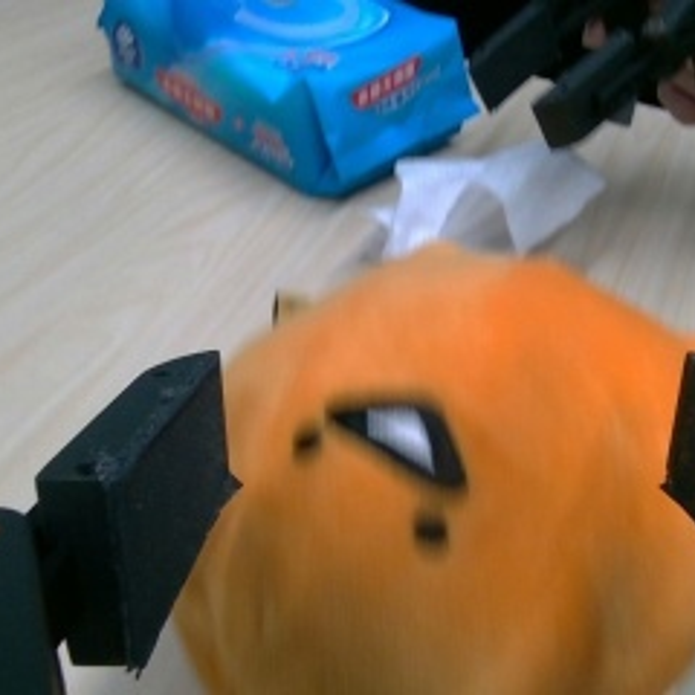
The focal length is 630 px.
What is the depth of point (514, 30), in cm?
26.2
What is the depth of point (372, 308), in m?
0.15
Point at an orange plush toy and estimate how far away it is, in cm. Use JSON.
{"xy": [456, 551], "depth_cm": 12.6}
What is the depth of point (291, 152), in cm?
31.1
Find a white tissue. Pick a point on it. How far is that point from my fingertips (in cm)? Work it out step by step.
Where the fingertips would meet: at (447, 389), depth ≈ 11.4 cm
White tissue: at (493, 201), depth ≈ 25.4 cm
Ahead = object depth − fingertip depth = 25.4 − 11.4 = 14.0 cm
Right of the fingertips ≈ 3.1 cm
Down from the fingertips ≈ -6.7 cm
Total distance = √(ahead² + right² + down²) = √(14.0² + 3.1² + (-6.7)²) = 15.8 cm
